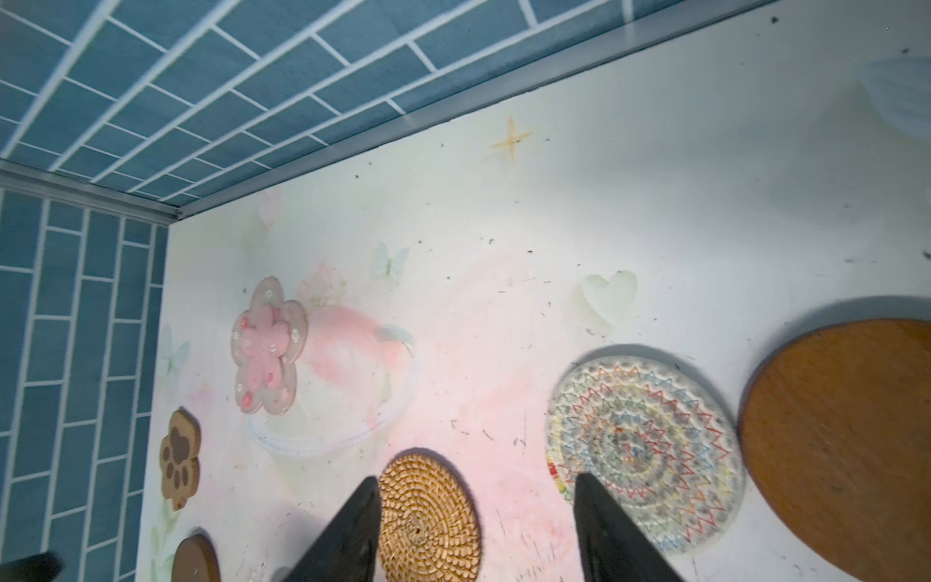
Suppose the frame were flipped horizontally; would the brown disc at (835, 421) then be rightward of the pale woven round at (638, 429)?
no
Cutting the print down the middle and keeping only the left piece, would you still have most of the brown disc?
no
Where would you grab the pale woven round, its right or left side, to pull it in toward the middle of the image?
left
